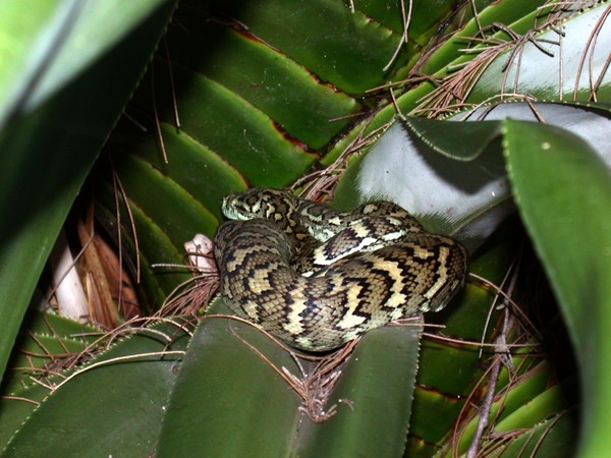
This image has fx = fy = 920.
Operator: How far is the green leaf seen at (x=273, y=407) from the surface at (x=536, y=137)?
A: 35 cm
B: 19 cm
Robot: A: 35 cm
Operator: How far is the surface at (x=229, y=164) from the surface at (x=0, y=190)?
A: 154 cm
B: 53 cm
C: 90 cm
Robot: B: 53 cm
Operator: Nearer to camera: the surface at (x=536, y=137), or the green leaf seen at (x=273, y=407)?
A: the green leaf seen at (x=273, y=407)
B: the surface at (x=536, y=137)
Robot: B: the surface at (x=536, y=137)
Operator: Depth-wise, which is further back, the surface at (x=0, y=190) or the surface at (x=229, y=164)?
A: the surface at (x=229, y=164)
B: the surface at (x=0, y=190)
Robot: A: the surface at (x=229, y=164)
Operator: Work out how far the surface at (x=354, y=239) is from the camera's viewpoint.
A: 168 cm
B: 110 cm
Robot: B: 110 cm
